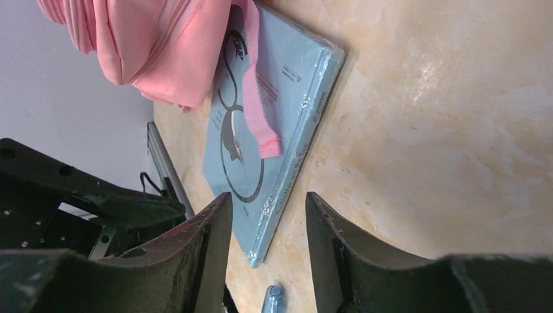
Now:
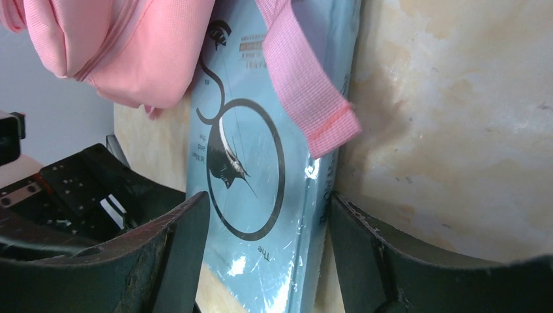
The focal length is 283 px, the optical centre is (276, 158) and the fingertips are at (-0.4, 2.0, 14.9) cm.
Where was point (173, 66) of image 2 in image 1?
[196, 78]
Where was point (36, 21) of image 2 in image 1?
[104, 52]
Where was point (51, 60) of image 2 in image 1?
[112, 75]
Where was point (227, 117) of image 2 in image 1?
[236, 114]
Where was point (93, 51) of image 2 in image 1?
[139, 66]
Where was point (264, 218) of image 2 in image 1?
[252, 189]
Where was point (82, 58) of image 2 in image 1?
[132, 71]
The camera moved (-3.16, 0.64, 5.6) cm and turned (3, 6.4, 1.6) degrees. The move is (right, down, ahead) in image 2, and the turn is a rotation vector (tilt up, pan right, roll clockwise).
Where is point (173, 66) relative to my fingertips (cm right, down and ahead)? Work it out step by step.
Same point in image 1: (196, 78)
Lens distortion: small
Without the rotation = (196, 78) rotated by (-3, -6.4, -1.6) degrees = (160, 94)
Parallax in y = 94 - 66 = 28 px
Pixels from centre = 94 - 158 = -64 px
Depth = (focal length * move down - pixels from centre * move ahead) / parallax = (283 * 0.64 - (-64) * 5.6) / 28 = (181.12 - (-358.4)) / 28 = 539.52 / 28 = 19.3 cm
Right of the camera = (x - centre x) * depth / focal length = (173 - 276) * 19.3 / 283 = -7.0 cm
Down from the camera = (y - centre y) * depth / focal length = (66 - 158) * 19.3 / 283 = -6.3 cm
Offset = (right, down, depth) - fingertips = (-7.0, -6.3, 19.3) - (-0.4, 2.0, 14.9) = (-6.6, -8.3, 4.4) cm
Would closing now pinch that exact spot? no
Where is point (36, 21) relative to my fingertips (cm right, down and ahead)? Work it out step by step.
Same point in image 1: (104, 52)
Lens distortion: small
Without the rotation = (104, 52) rotated by (-3, -6.4, -1.6) degrees = (58, 66)
Parallax in y = 66 - 21 = 45 px
Pixels from centre = 66 - 158 = -92 px
Depth = (focal length * move down - pixels from centre * move ahead) / parallax = (283 * 0.64 - (-92) * 5.6) / 45 = (181.12 - (-515.2)) / 45 = 696.32 / 45 = 15.5 cm
Right of the camera ~ -13.3 cm
Down from the camera ~ -7.6 cm
Offset = (right, down, depth) - fingertips = (-13.3, -7.6, 15.5) - (-0.4, 2.0, 14.9) = (-12.9, -9.6, 0.6) cm
Would closing now pinch that exact spot? no
